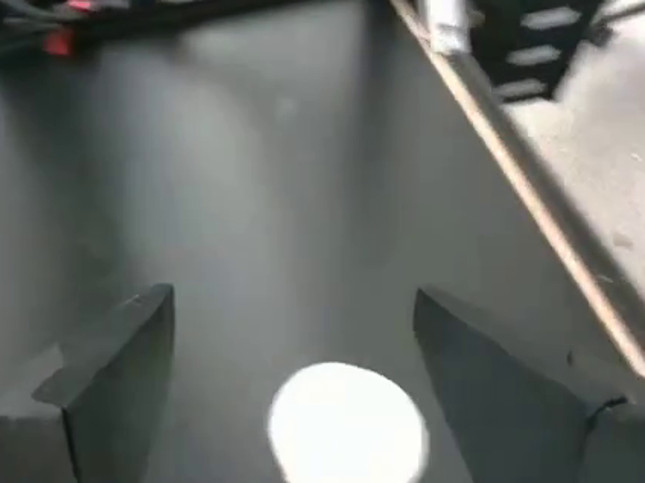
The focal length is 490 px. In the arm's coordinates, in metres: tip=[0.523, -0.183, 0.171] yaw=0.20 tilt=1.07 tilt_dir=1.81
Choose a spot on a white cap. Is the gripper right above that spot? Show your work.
White cap: at (347, 430)
Going straight down, the gripper lands at: (299, 425)
Gap right in the picture ≈ 0.016 m
Gap up in the picture ≈ -0.002 m
Picture right, in the arm's axes = (cos(yaw), sin(yaw)) = (cos(0.20), sin(0.20)) = (0.980, 0.199)
Picture up, in the arm's axes = (-sin(yaw), cos(yaw)) = (-0.199, 0.980)
Move = gap right × picture right + gap up × picture up = 0.016 × (0.980, 0.199) + (-0.002) × (-0.199, 0.980) = (0.016, 0.001) m
Goal = tip + move = (0.523, -0.183) + (0.016, 0.001) = (0.539, -0.182) m
Distance to move = √(0.016² + 0.001²) = 0.016 m
Lined up (within 0.02 m)? 0.016 < 0.02, so yes
